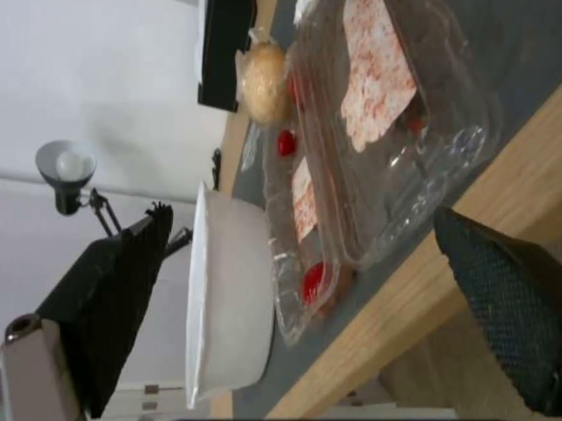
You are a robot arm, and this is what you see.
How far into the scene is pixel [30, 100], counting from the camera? 0.823m.
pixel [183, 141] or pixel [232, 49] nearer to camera Pixel [232, 49].
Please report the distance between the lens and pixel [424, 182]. 0.170m.
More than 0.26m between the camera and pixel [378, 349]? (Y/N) N.
